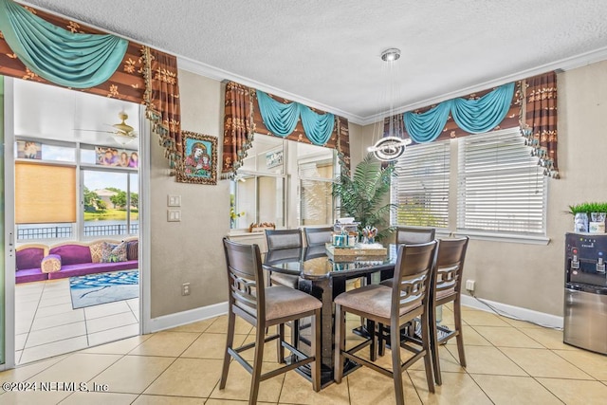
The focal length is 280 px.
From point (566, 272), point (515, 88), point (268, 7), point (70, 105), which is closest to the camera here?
point (268, 7)

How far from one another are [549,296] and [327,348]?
98.1 inches

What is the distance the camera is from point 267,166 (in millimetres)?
3887

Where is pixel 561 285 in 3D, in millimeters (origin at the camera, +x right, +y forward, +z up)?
(2574, 2844, -834)

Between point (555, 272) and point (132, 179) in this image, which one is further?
point (132, 179)

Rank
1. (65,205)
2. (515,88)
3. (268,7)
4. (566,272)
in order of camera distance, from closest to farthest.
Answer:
(268,7) < (566,272) < (515,88) < (65,205)

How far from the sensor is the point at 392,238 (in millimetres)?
4395

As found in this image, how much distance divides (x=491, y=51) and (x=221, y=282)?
3570 mm

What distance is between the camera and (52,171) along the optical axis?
18.4ft

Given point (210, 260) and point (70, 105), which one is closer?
point (210, 260)

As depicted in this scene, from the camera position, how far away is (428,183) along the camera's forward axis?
157 inches

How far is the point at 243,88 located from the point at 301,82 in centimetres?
68

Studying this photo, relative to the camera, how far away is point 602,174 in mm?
2629

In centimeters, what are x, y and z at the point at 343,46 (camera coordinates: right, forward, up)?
(37, 261, 143)

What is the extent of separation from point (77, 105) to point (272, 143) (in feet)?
9.19

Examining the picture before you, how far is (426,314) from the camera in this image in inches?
72.9

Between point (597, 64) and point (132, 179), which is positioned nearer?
point (597, 64)

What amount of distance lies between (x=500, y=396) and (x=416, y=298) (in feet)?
2.76

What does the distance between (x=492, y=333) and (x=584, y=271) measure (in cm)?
94

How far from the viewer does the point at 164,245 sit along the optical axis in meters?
2.80

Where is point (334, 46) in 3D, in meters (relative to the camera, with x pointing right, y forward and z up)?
(0.28, 2.60, 1.43)

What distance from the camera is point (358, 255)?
7.27 ft

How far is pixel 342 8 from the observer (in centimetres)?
209
